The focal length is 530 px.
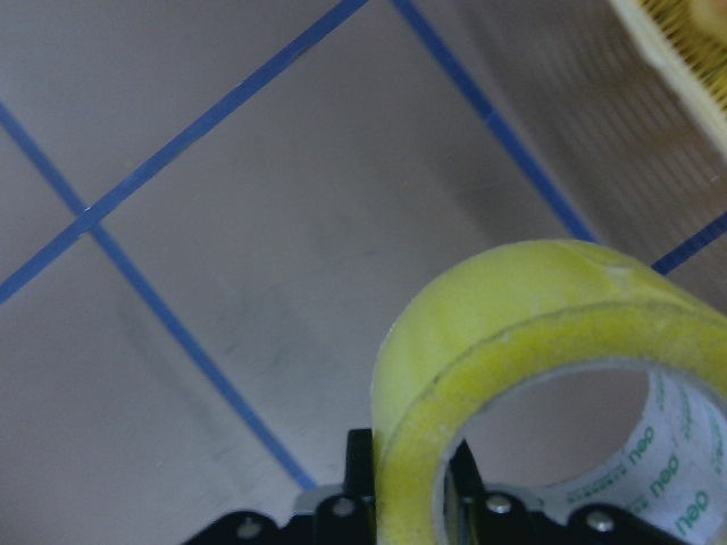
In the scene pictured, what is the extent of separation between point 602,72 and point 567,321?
9.95 inches

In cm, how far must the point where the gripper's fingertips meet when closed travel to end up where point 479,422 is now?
18.9

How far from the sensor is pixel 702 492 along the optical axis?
0.15 metres

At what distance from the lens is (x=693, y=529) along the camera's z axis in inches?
5.80

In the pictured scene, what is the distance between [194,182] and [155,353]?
0.11 metres

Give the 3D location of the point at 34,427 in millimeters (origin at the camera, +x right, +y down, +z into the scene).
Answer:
(-218, 101, 346)

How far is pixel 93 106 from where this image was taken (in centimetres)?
32.0

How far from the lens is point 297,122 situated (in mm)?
317

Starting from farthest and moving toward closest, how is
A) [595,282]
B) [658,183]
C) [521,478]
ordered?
1. [521,478]
2. [658,183]
3. [595,282]

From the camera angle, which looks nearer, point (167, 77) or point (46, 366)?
point (167, 77)

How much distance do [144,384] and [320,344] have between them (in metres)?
0.12

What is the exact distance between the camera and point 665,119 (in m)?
0.31

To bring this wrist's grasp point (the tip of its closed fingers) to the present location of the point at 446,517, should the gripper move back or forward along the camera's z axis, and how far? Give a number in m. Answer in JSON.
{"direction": "back", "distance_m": 0.024}

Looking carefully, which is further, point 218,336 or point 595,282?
point 218,336

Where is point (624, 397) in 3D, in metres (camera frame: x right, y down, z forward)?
(0.163, 0.078, 0.331)

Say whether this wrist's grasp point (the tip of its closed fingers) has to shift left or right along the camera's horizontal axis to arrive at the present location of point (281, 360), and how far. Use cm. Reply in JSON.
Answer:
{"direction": "left", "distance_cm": 6.5}

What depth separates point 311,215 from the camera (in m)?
0.32

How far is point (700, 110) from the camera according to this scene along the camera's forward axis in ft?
0.81

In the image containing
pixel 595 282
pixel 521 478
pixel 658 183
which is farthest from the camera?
pixel 521 478

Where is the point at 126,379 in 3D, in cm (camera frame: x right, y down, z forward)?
(-15.4, 6.8, 34.0)

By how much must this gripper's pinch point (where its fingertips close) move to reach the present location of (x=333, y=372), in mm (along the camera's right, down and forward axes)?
(-32, 5, 174)

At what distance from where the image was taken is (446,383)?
11.8 cm

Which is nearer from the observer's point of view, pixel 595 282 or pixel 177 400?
pixel 595 282

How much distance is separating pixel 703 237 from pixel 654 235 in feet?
0.10

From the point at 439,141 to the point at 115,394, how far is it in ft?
0.86

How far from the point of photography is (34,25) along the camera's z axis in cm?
31.5

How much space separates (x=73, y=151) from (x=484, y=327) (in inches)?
11.93
